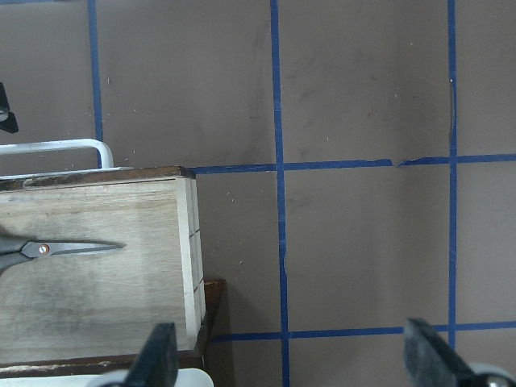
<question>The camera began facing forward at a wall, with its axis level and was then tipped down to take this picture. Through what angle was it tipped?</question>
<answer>86°</answer>
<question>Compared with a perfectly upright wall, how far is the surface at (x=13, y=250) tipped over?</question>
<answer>82°</answer>
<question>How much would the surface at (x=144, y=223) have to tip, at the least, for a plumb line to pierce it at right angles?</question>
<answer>4°</answer>
